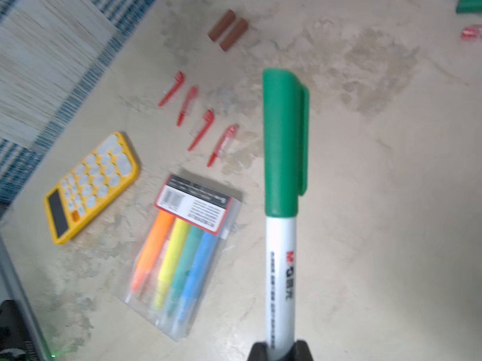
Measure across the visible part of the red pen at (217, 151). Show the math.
Physical span ≈ 5.5 cm
Opposite edges: (207, 166), (236, 124)
Span in pixels = √((236 - 207)² + (166 - 124)²) = 51 px
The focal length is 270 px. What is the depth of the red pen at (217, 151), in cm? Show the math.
Distance from the camera = focal length · physical span / span in pixels = 270 · 5.5 / 51 = 29.1 cm
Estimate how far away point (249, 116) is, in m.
0.300
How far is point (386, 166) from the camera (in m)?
0.232
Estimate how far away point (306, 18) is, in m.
0.308
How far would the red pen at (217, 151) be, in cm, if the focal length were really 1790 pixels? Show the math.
Distance from the camera = focal length · physical span / span in pixels = 1790 · 5.5 / 51 = 193.0 cm
